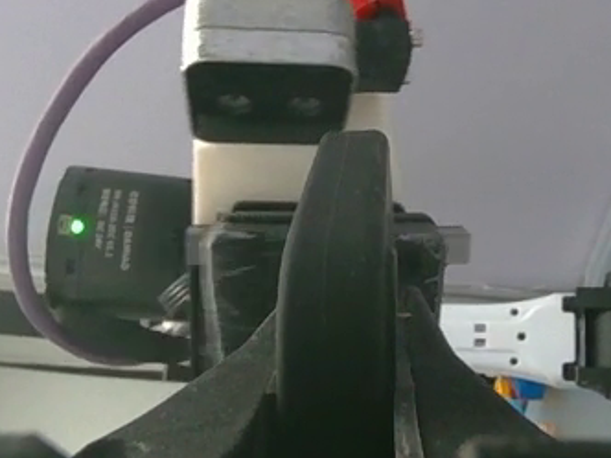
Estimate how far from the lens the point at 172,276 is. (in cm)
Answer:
29.3 centimeters
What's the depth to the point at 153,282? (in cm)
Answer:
29.3 centimeters
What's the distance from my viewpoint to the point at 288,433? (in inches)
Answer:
3.5 inches
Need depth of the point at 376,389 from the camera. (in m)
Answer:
0.091 meters
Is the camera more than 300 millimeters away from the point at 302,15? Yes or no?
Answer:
no
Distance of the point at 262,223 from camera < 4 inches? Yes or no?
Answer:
no
